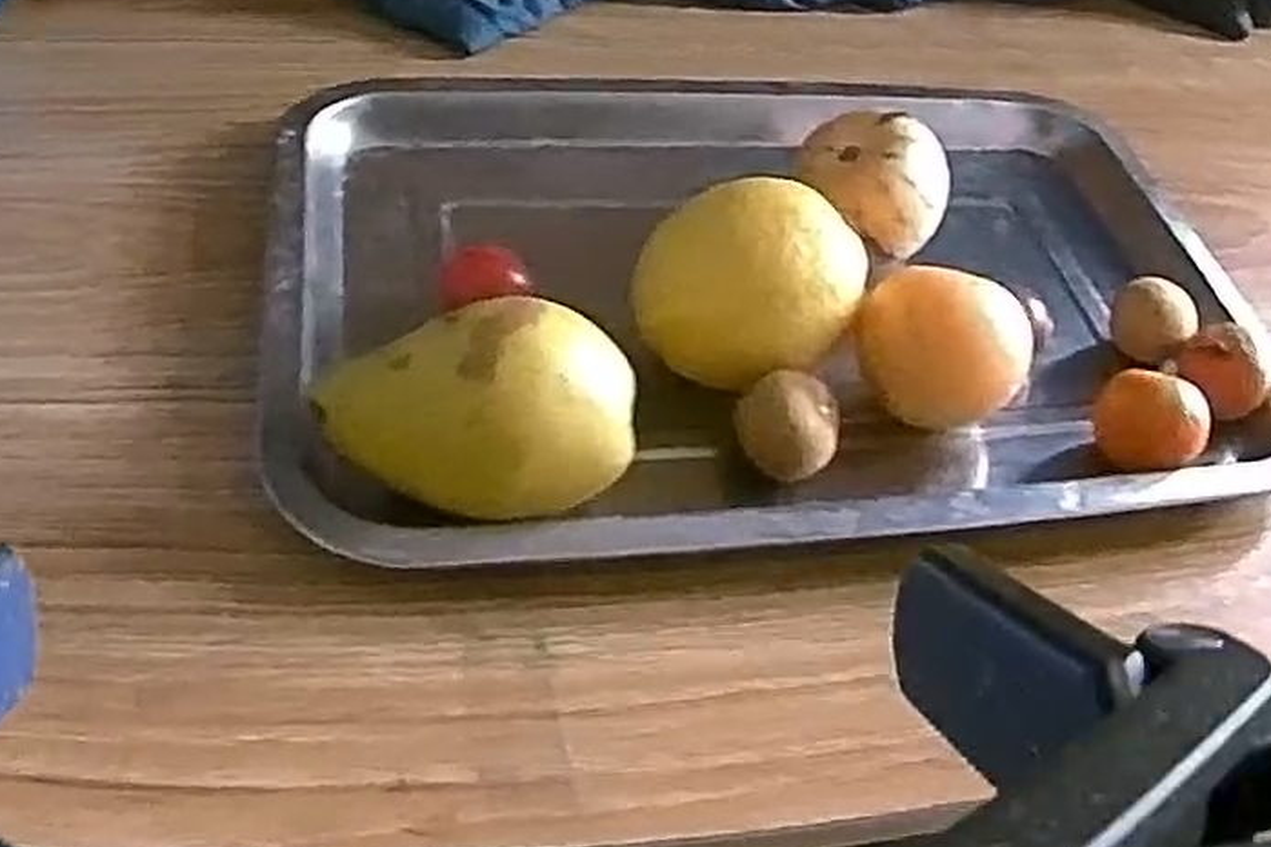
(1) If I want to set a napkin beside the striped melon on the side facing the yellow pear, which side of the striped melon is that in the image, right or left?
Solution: Left
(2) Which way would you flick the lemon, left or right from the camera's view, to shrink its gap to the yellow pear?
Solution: Left
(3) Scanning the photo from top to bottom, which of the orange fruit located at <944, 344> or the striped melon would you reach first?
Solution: The striped melon
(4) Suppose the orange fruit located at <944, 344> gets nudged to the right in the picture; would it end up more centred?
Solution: No
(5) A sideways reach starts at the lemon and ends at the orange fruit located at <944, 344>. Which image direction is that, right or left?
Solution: Right
